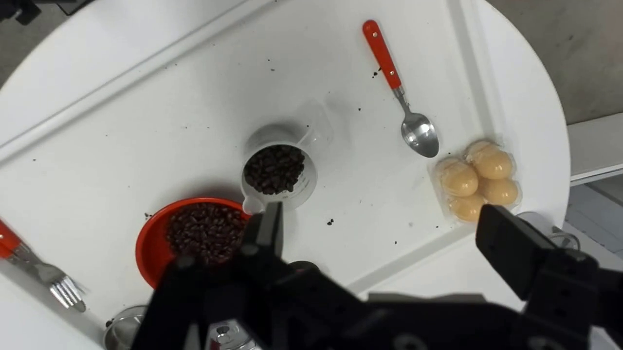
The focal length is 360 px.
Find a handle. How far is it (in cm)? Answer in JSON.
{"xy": [373, 34], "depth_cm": 41.0}
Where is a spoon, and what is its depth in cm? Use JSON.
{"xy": [418, 131], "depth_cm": 47.3}
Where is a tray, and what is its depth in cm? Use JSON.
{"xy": [98, 166], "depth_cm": 42.7}
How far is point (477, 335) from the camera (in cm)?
8.6
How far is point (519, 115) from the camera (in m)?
0.51
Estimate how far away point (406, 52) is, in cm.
43.6
